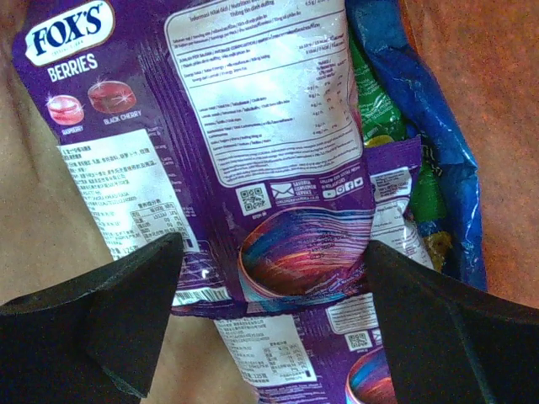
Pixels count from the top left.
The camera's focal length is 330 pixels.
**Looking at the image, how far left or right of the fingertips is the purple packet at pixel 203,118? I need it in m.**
Left by 0.024 metres.

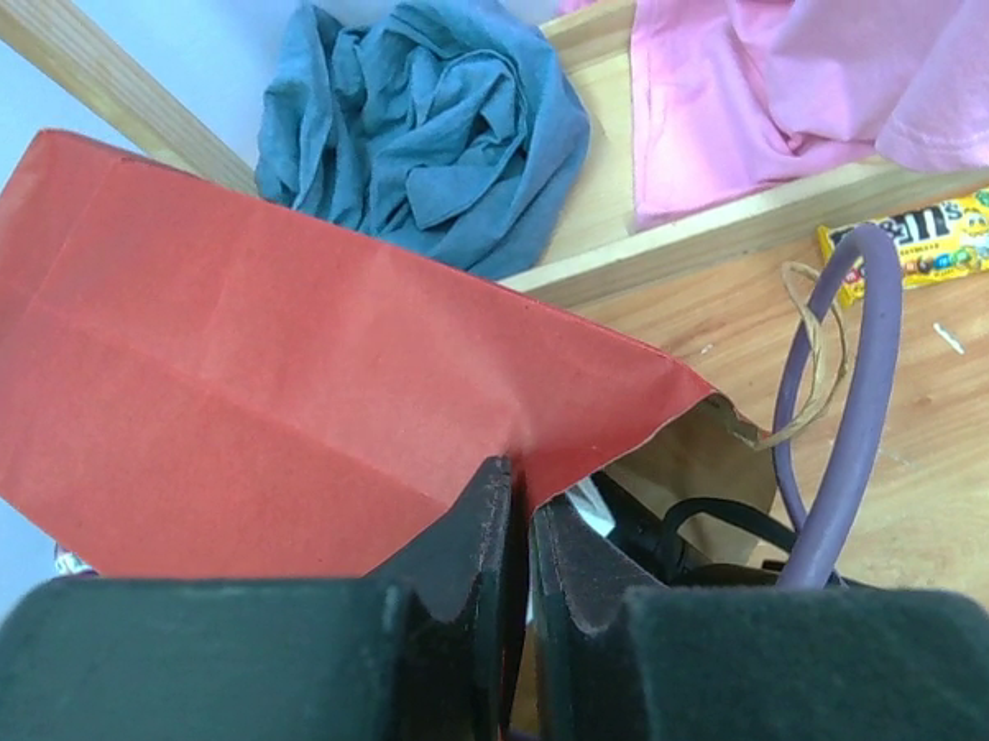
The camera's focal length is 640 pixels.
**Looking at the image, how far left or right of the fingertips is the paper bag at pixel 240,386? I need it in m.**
Left by 0.077 metres.

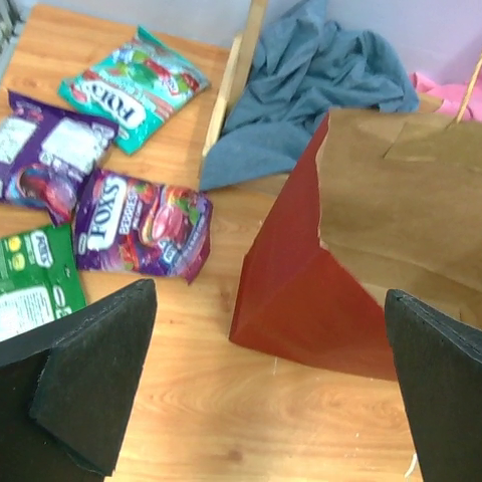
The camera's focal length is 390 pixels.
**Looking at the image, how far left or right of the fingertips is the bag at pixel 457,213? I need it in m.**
Right by 0.197 metres.

